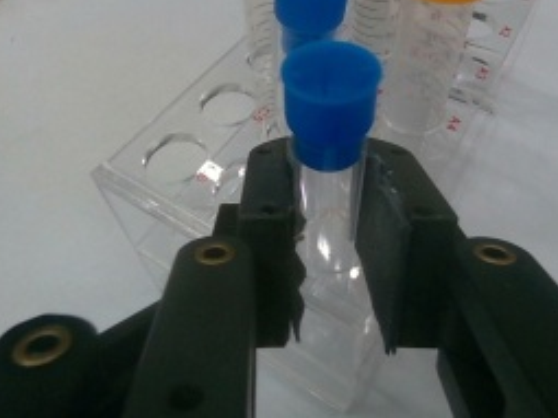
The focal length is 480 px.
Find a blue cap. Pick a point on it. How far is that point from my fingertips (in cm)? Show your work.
Where the fingertips would meet: pixel (317, 182), depth ≈ 11.2 cm
Blue cap: pixel (329, 73), depth ≈ 6.5 cm
Forward = object depth − fingertip depth = 6.5 − 11.2 = -4.7 cm
Right of the fingertips ≈ -0.2 cm
Down from the fingertips ≈ -1.8 cm
Distance = √(forward² + right² + down²) = √((-4.7)² + (-0.2)² + (-1.8)²) = 5.0 cm
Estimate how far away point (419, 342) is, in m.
0.080
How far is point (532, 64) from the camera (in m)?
0.247
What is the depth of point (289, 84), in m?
0.065
